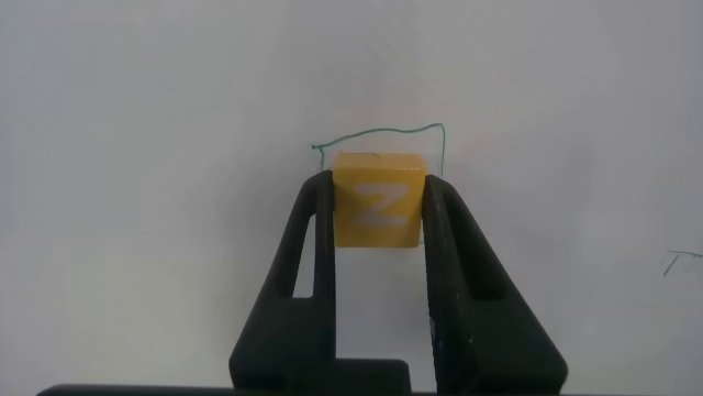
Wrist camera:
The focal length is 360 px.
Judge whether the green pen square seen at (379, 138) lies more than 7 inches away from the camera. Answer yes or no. no
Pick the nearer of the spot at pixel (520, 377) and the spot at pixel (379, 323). The spot at pixel (520, 377) is the nearer one.
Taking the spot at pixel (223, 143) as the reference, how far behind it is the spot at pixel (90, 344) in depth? by 1.6 inches
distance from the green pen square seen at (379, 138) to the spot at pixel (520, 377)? Approximately 3.7 inches.
